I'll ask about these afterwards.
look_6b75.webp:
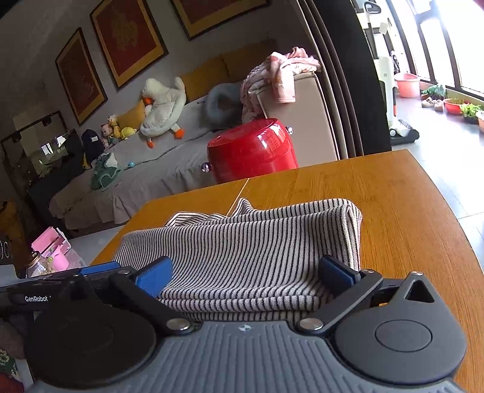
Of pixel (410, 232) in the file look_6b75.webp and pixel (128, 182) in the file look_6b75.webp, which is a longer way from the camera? pixel (128, 182) in the file look_6b75.webp
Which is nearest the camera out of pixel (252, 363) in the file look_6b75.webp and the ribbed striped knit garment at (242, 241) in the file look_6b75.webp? pixel (252, 363) in the file look_6b75.webp
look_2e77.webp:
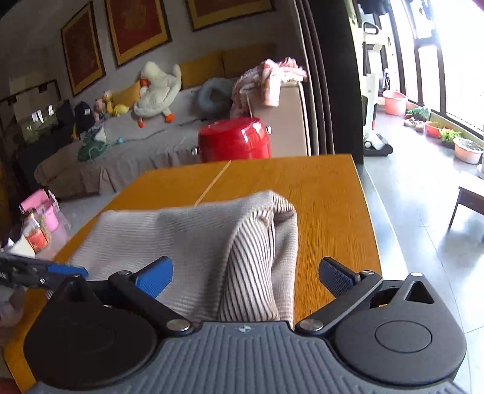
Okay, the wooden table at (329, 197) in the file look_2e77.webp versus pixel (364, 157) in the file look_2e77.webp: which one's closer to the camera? wooden table at (329, 197) in the file look_2e77.webp
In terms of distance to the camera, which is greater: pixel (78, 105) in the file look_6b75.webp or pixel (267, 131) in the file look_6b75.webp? pixel (78, 105) in the file look_6b75.webp
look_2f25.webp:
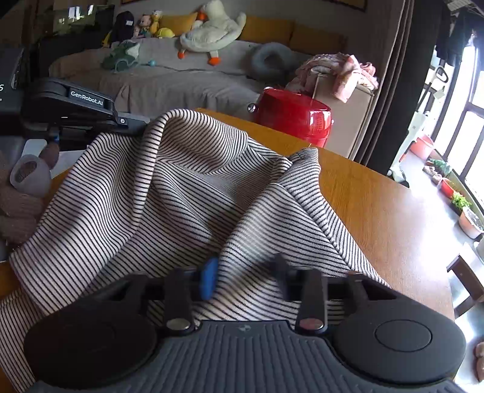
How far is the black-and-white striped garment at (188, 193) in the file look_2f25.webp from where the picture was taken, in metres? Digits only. 0.172
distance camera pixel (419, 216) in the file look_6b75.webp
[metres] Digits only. 0.162
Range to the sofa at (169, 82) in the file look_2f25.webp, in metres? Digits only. 1.051
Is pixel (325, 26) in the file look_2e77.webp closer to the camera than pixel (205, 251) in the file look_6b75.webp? no
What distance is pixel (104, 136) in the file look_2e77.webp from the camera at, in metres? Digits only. 1.862
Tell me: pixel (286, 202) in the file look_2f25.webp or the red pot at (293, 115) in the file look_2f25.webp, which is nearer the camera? pixel (286, 202) in the file look_2f25.webp
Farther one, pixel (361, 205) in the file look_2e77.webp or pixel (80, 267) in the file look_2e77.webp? pixel (361, 205) in the file look_2e77.webp
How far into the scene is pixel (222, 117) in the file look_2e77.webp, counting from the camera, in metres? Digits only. 1.437
